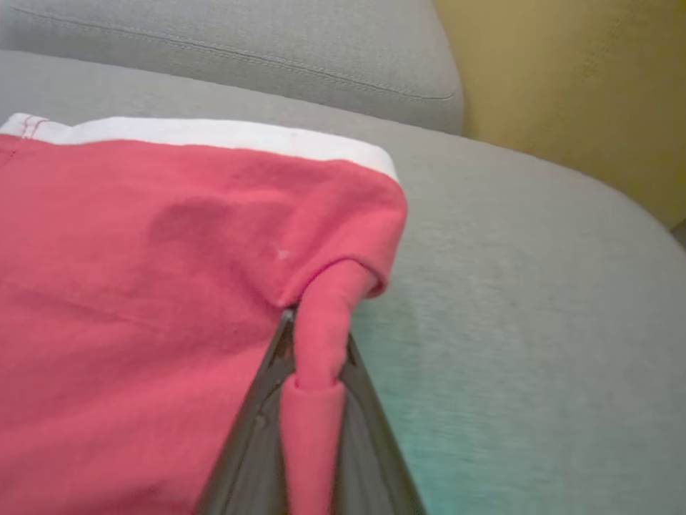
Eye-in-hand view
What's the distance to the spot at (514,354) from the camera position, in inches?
I'd estimate 6.4 in.

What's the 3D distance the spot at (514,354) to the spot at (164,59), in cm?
That's roughly 41.2 cm.

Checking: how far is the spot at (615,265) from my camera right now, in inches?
9.7 in, roughly.

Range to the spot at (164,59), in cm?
Close to 36.1 cm.

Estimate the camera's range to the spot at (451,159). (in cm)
Estimated at 27.0 cm.

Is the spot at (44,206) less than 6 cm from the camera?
Nope.

